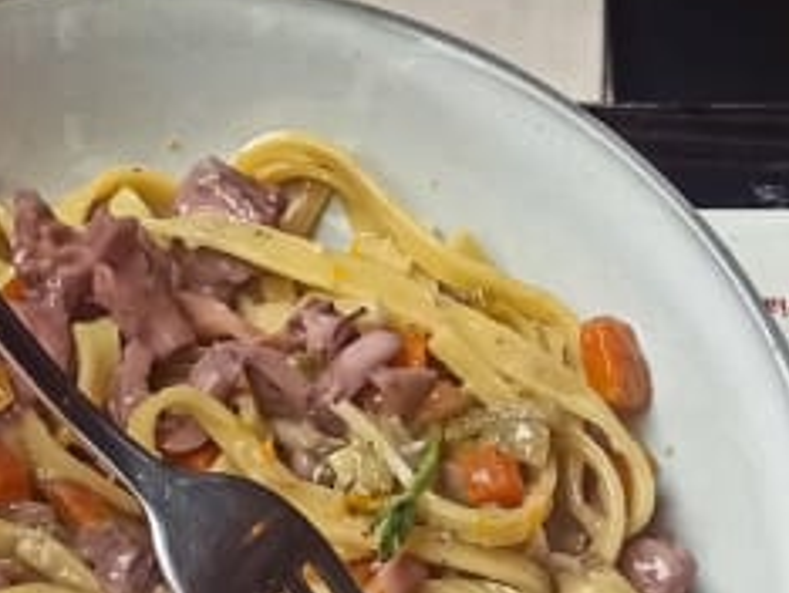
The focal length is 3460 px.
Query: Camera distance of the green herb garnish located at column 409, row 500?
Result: approx. 0.656 m
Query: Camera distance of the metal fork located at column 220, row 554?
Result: approx. 0.618 m
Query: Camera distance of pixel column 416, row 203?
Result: approx. 0.722 m
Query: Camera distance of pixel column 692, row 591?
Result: approx. 0.669 m
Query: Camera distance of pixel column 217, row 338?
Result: approx. 0.695 m
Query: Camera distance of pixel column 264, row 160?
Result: approx. 0.717 m
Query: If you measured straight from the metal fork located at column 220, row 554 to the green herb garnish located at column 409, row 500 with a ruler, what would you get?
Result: approx. 0.051 m
